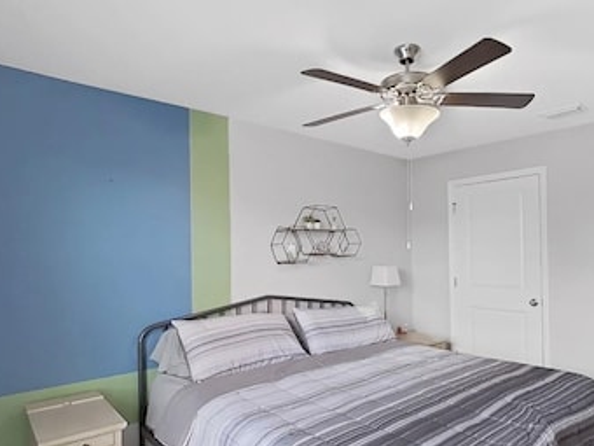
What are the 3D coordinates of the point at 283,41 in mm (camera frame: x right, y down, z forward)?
(-53, -890, 2320)

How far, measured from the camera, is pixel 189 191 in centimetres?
333

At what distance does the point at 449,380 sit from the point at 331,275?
183 centimetres

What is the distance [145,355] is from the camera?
302 cm

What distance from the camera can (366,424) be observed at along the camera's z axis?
75.9 inches

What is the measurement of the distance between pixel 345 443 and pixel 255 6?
1857 mm

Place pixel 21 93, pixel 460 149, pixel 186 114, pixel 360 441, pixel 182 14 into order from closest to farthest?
pixel 360 441 → pixel 182 14 → pixel 21 93 → pixel 186 114 → pixel 460 149

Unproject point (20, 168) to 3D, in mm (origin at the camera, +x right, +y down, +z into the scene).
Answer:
(-1547, -294, 2690)

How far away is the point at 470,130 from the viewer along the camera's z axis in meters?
3.81

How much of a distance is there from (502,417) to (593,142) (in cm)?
263

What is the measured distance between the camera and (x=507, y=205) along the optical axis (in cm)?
411

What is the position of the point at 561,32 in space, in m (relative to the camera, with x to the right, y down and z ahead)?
(1.27, -0.90, 2.15)

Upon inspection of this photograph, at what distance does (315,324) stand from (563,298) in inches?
84.6

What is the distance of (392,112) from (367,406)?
1432 mm

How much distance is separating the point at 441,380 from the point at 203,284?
179cm

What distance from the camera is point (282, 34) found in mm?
2250

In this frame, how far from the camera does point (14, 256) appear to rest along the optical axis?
104 inches

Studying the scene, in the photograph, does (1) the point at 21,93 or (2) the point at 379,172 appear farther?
(2) the point at 379,172

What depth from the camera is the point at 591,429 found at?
209 cm

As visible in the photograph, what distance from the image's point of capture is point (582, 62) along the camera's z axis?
8.10 ft

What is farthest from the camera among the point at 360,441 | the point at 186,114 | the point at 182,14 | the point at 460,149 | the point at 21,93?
the point at 460,149

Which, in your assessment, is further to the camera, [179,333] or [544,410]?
[179,333]

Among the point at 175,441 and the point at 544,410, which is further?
the point at 175,441
